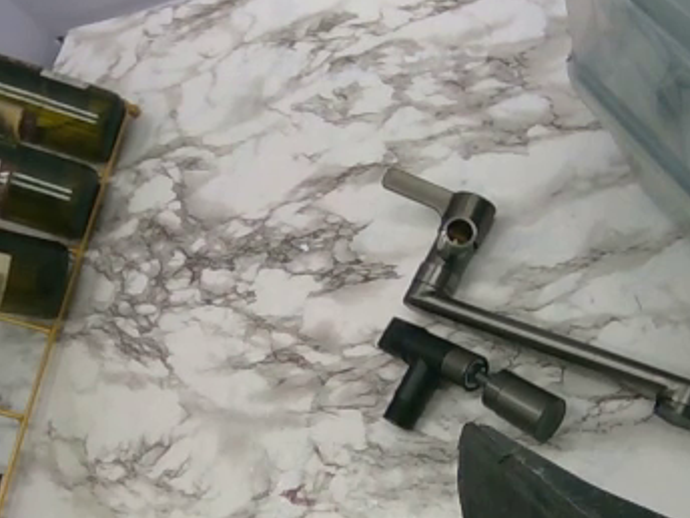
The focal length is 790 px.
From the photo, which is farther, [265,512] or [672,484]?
[265,512]

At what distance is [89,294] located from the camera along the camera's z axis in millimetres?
722

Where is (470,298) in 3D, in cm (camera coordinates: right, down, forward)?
(8.2, 2.7, 53.5)

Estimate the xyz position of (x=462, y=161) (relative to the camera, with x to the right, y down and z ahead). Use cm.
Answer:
(8.3, -6.9, 59.4)

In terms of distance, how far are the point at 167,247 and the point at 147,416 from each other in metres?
0.16

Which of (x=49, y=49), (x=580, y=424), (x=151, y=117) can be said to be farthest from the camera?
(x=49, y=49)

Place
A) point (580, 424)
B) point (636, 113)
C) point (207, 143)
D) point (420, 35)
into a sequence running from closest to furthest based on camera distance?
point (636, 113), point (580, 424), point (420, 35), point (207, 143)

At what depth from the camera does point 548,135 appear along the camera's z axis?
570 mm

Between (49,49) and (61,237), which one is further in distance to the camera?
(49,49)

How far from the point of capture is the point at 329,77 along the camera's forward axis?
0.71m

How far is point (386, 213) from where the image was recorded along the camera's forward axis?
0.60m

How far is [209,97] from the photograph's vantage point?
0.78 meters

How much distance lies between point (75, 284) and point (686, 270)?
527 millimetres

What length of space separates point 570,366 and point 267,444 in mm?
212

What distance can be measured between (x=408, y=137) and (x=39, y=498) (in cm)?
42.6

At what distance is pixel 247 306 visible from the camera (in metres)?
0.62

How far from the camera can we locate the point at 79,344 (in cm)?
69.5

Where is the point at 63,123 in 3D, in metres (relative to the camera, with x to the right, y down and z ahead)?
(-0.271, -0.130, 0.747)

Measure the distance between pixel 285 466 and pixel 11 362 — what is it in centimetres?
34.9

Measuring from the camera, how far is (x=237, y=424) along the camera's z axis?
0.57 m

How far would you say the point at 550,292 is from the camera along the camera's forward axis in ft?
1.68

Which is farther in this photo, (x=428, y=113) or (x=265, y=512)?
(x=428, y=113)

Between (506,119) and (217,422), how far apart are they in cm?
30.6
